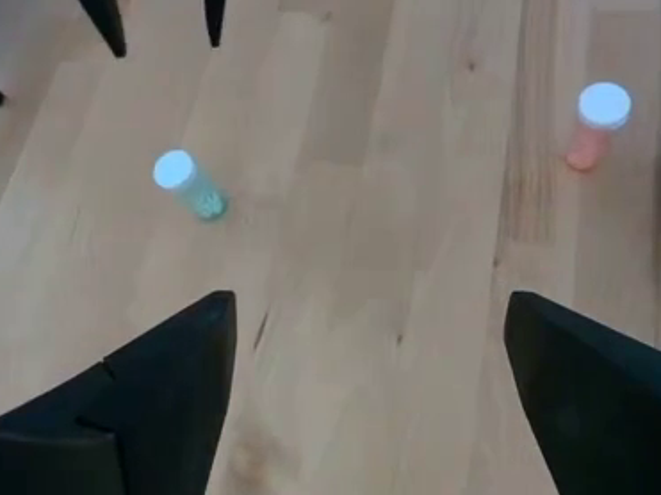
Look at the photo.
Estimate how far from the lens the green bottle seen at (184, 182) is. 351mm.
Next, the distance between the spot at pixel (654, 43) and the green bottle seen at (184, 182). 328mm.
Depth reading at the spot at pixel (155, 485)? 72mm.
